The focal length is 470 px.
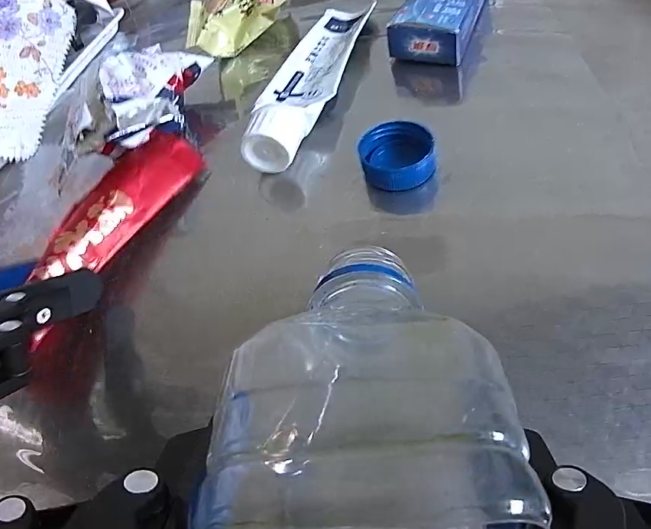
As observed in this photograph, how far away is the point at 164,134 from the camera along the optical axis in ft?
0.749

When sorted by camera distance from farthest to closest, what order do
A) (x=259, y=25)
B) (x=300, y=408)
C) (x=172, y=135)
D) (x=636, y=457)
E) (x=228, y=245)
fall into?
(x=259, y=25) > (x=172, y=135) > (x=228, y=245) > (x=636, y=457) > (x=300, y=408)

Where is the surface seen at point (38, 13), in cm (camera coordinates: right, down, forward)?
(-25.1, -21.5, 30.8)

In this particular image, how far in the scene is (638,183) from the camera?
16.3 cm

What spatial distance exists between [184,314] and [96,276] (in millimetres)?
44

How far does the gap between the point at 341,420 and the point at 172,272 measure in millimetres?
137

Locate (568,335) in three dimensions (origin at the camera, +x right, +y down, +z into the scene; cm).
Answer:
(7.8, 2.3, 13.6)

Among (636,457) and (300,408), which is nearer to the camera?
(300,408)

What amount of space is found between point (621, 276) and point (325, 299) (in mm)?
105

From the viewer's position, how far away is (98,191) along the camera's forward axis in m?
0.201

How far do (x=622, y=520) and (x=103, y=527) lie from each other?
0.086 meters

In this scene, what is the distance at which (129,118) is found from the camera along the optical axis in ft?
0.692

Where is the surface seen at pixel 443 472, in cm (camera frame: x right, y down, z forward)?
(1.9, 3.3, 6.9)

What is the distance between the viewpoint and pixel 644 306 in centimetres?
13.3

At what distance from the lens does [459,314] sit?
15.0 cm

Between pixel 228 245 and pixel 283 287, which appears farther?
pixel 228 245

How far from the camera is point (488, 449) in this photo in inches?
2.83

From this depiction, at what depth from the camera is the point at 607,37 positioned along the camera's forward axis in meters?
0.232

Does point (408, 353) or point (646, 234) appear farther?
point (646, 234)

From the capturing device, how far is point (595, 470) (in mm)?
109

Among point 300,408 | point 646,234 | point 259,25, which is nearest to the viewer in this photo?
point 300,408

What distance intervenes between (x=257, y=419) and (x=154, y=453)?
0.088 m

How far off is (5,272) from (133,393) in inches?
3.24
